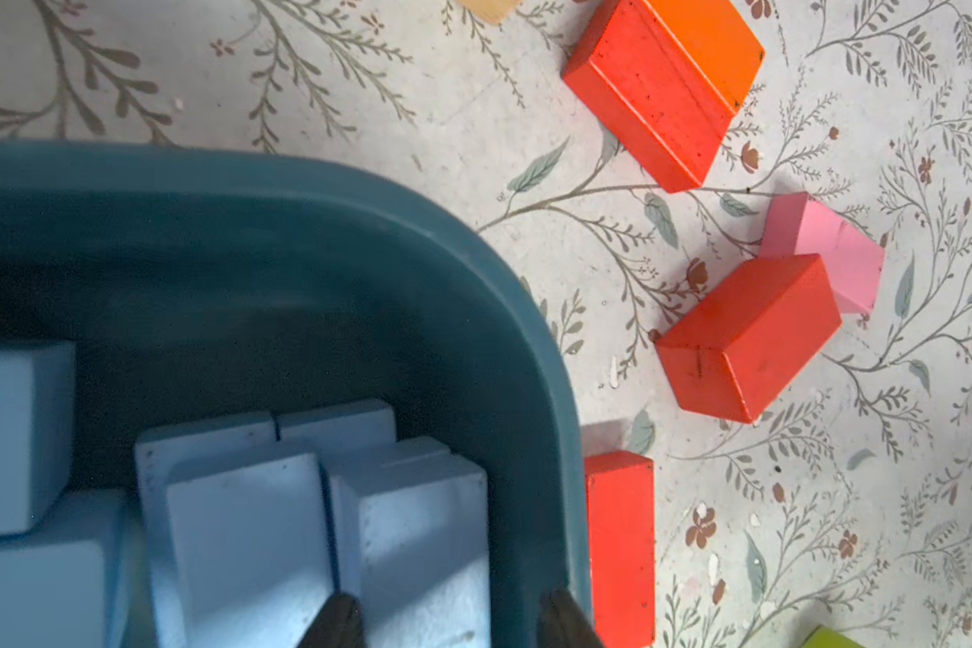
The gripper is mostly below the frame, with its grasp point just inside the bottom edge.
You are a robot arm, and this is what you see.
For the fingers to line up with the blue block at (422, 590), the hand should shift 0.8cm left.
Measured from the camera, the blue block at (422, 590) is 9.8cm away.
